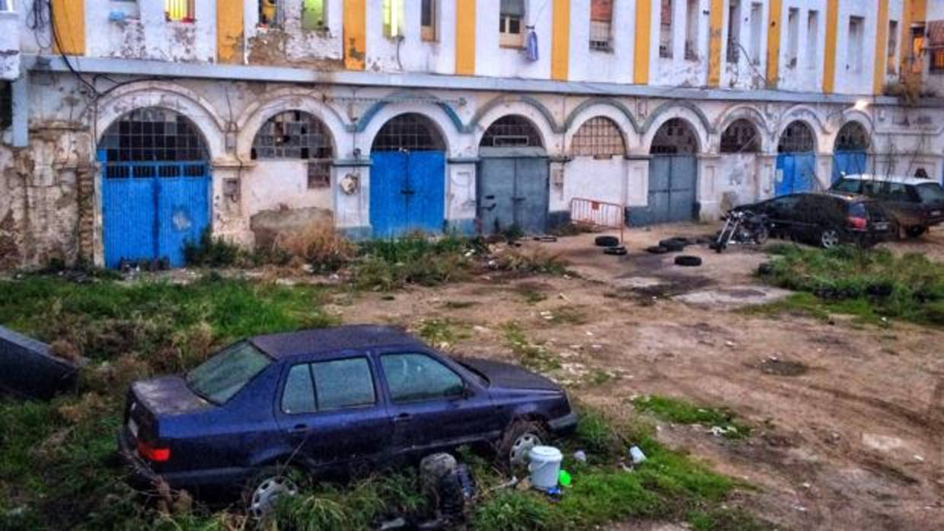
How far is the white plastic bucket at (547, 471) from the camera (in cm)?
813.3
